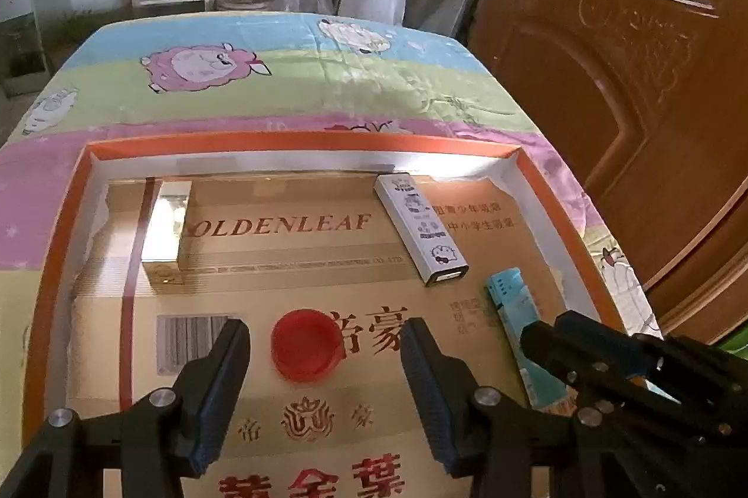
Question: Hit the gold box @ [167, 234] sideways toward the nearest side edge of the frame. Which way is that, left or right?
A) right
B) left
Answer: B) left

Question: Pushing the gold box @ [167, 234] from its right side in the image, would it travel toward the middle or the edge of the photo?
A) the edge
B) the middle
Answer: A) the edge

